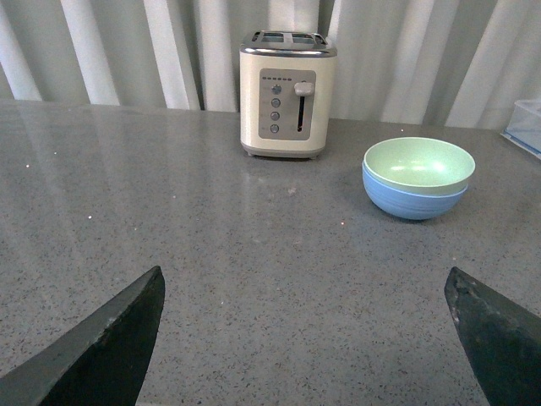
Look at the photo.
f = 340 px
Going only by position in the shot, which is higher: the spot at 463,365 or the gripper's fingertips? The gripper's fingertips.
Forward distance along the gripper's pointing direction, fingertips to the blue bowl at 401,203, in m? 0.286 m.
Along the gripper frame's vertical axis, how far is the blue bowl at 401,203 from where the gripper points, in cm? 13.4 cm down.
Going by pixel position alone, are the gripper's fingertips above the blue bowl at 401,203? No.
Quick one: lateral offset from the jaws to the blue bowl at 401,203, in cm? 15.3 cm right.
